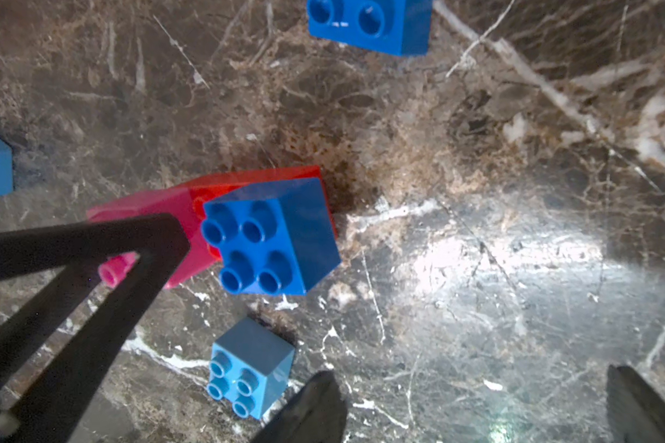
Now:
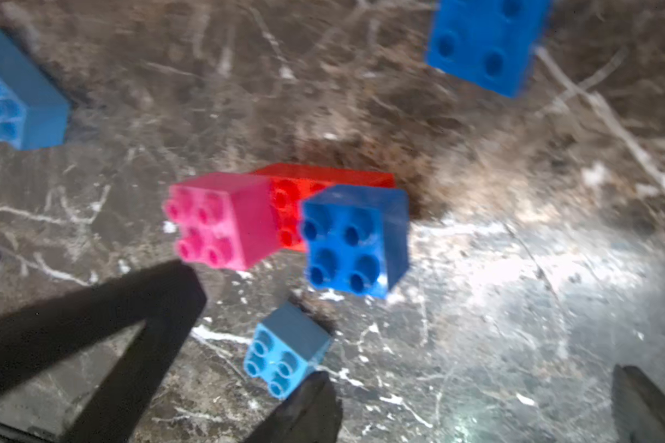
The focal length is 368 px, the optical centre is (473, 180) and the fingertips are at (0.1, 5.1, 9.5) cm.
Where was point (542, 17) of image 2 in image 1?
out of view
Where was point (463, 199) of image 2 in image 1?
[391, 181]
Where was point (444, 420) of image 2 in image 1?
[418, 419]
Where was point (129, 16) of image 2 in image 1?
[45, 48]
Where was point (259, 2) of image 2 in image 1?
[158, 8]
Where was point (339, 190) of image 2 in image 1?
[248, 188]
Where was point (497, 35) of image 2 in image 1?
out of view
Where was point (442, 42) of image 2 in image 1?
[316, 8]
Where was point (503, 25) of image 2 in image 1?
out of view
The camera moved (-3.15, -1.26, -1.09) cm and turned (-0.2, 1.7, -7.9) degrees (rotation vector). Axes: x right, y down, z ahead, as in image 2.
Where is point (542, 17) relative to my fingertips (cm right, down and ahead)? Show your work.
Same point in image 1: out of view, so can't triangulate
Depth by eye ≈ 11.2 cm
Right of the camera ≈ 2.1 cm
Down from the camera ≈ -4.6 cm
From the fingertips = (right, down, depth) - fingertips = (2.1, -4.6, 11.2) - (0.1, 5.1, 9.5) = (2.0, -9.7, 1.7) cm
Would closing now pinch that exact spot? no
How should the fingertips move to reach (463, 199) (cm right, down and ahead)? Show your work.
Same point in image 1: (391, 181)
Lens distortion: small
Corrected for the turn = (391, 181) rotated by (0.2, -1.7, 7.9) degrees = (380, 168)
Shift in x = 380 - 463 = -83 px
Pixels from centre = 380 - 473 = -93 px
Depth = (focal length · move right - pixels from centre · move ahead) / shift = (368 · (-3.15) - (-93) · (-1.09)) / (-83) = (-1159.2 - 101.37) / (-83) = -1260.57 / (-83) = 15.2 cm
Right of the camera = (x - centre x) · depth / focal length = (463 - 473) · 15.2 / 368 = -0.4 cm
Down from the camera = (y - centre y) · depth / focal length = (199 - 180) · 15.2 / 368 = 0.8 cm
From the fingertips = (right, down, depth) - fingertips = (-0.4, 0.8, 15.2) - (0.1, 5.1, 9.5) = (-0.5, -4.3, 5.7) cm
Would closing now pinch that exact spot? no
